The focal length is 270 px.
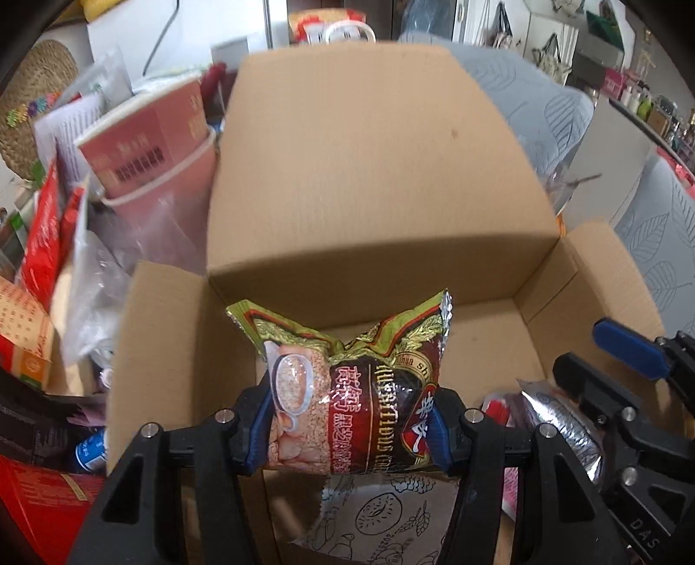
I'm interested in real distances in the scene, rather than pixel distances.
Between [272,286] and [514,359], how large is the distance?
7.47 inches

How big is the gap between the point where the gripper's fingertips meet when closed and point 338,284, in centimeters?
4.4

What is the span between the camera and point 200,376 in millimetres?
101

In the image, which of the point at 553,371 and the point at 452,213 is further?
the point at 452,213

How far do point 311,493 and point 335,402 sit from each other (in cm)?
11.7

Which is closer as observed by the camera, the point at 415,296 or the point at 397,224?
the point at 397,224

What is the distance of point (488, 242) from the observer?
14.0cm

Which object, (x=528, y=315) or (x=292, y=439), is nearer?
(x=292, y=439)

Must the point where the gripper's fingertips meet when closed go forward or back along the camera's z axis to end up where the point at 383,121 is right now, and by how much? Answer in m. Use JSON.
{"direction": "forward", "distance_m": 0.019}

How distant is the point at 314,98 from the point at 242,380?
0.200m

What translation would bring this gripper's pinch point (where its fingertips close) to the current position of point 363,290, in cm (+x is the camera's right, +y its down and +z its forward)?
(1.0, -3.7, 2.7)

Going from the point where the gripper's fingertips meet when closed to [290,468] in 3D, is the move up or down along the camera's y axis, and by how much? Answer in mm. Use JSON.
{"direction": "down", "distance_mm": 23}

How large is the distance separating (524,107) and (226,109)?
41.6 cm

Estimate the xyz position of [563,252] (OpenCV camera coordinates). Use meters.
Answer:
(0.156, -0.030, 0.143)

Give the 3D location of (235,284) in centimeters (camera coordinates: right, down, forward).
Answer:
(-5.9, -0.5, 13.3)

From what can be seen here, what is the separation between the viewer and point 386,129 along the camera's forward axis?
14.8 cm

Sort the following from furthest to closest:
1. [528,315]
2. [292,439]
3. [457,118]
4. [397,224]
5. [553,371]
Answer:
[528,315] > [457,118] > [397,224] > [553,371] > [292,439]

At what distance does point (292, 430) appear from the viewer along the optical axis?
71 millimetres

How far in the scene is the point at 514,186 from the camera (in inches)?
5.68

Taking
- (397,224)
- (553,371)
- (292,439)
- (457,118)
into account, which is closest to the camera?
(292,439)

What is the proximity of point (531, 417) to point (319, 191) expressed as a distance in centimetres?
18.4

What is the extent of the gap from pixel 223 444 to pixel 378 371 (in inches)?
2.01

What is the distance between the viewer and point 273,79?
162 millimetres

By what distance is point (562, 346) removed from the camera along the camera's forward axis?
0.500 ft

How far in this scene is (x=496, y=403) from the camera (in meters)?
0.148

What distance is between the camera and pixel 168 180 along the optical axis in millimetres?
105

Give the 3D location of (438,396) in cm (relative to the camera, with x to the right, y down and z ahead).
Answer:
(3.2, 3.6, 8.6)
